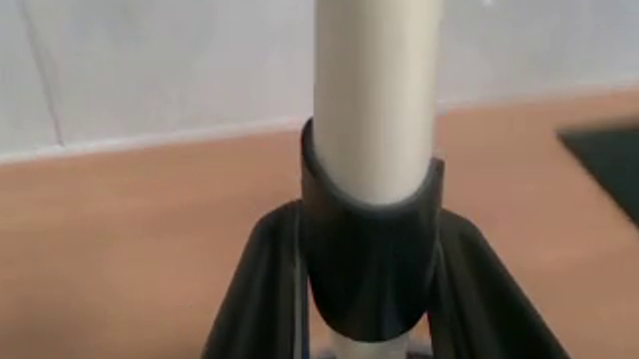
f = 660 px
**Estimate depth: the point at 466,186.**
62.3 cm

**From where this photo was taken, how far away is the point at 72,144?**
62.3 cm

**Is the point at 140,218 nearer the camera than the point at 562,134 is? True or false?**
true

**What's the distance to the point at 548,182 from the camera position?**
64.8 cm

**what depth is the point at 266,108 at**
67.0 cm

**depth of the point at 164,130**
64.6 cm

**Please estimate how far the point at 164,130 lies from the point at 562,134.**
41.9 cm

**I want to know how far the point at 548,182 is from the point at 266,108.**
29.2 cm

